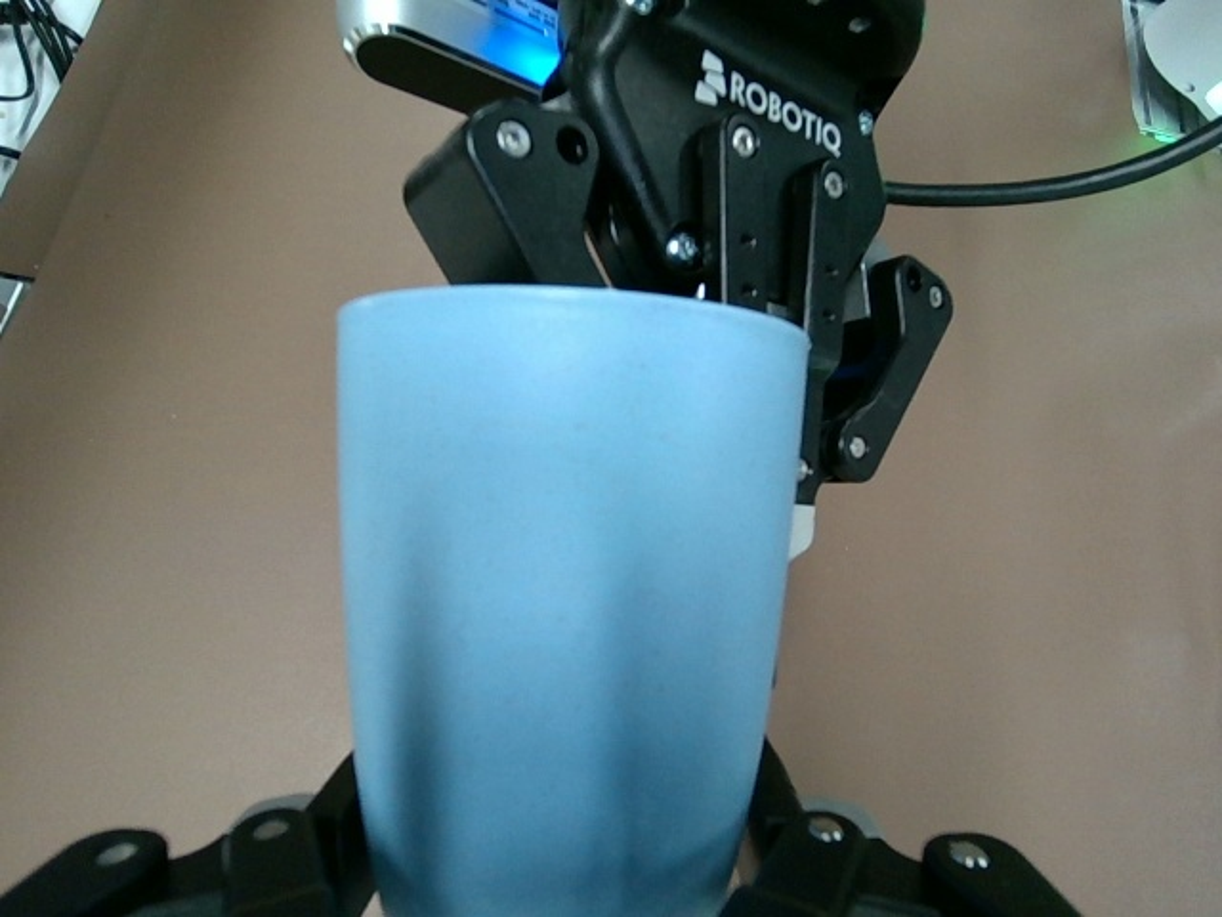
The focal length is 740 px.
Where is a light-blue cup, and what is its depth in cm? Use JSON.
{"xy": [569, 459], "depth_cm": 8.7}
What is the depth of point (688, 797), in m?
0.103
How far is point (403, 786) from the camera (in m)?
0.101
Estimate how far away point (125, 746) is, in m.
0.431
